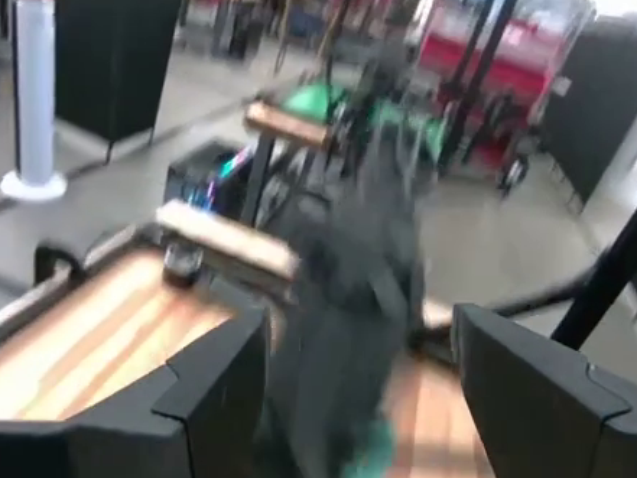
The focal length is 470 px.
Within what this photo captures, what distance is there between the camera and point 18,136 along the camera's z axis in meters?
2.363

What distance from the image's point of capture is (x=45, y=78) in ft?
7.267

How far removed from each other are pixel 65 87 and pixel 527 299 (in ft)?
10.468

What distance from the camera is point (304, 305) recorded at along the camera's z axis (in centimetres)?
20.1

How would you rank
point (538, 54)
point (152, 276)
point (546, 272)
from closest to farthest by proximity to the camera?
1. point (152, 276)
2. point (546, 272)
3. point (538, 54)

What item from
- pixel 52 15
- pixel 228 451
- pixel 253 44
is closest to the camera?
pixel 228 451

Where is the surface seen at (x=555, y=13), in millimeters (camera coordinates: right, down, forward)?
(2099, -1996, 4102)

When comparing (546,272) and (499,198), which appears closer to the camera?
(546,272)

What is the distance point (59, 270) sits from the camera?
726mm

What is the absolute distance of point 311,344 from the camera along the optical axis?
0.193m

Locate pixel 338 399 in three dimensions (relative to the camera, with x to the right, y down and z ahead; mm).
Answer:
(8, 65, 189)

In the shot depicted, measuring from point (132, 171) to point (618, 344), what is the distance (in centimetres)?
310.7

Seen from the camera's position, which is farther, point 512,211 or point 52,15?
point 512,211

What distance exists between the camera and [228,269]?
840 mm

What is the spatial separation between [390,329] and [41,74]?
2.527m

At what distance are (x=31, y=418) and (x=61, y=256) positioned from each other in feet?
0.876

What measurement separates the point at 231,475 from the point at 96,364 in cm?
60.9

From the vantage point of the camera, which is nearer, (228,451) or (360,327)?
(228,451)

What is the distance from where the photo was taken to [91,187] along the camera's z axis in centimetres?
269.4

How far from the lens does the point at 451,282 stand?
2919mm

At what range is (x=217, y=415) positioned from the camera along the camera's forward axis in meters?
0.069

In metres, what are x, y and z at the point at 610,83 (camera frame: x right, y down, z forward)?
(2.554, -1.365, 4.037)

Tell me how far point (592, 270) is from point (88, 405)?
0.695 metres
